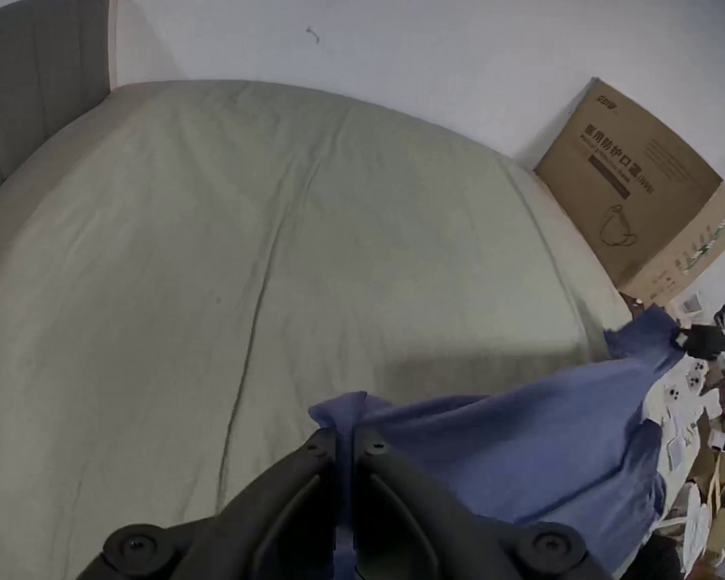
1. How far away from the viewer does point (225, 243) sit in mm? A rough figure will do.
282 millimeters.
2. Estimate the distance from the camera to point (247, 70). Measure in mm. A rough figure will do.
633 millimeters.
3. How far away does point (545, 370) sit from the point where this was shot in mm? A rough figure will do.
325 millimeters.
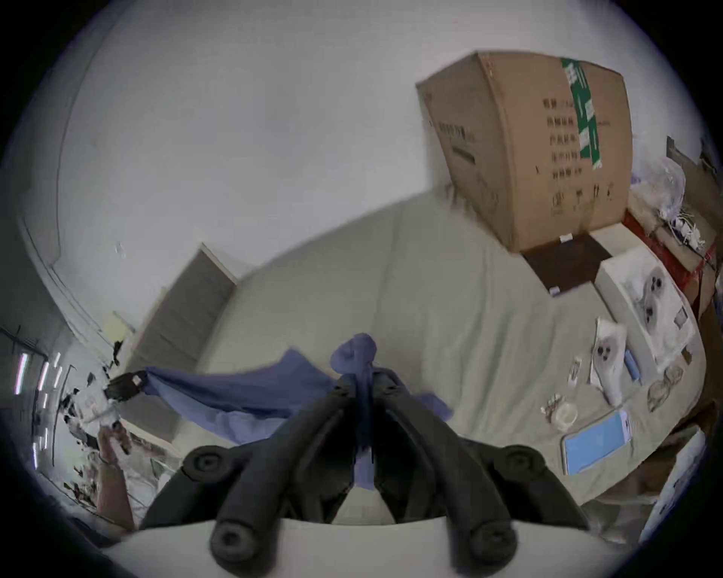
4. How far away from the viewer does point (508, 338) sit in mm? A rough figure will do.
362 millimeters.
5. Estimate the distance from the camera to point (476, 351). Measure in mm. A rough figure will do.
382 millimeters.
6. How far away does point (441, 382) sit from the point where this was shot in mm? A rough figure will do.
376 millimeters.
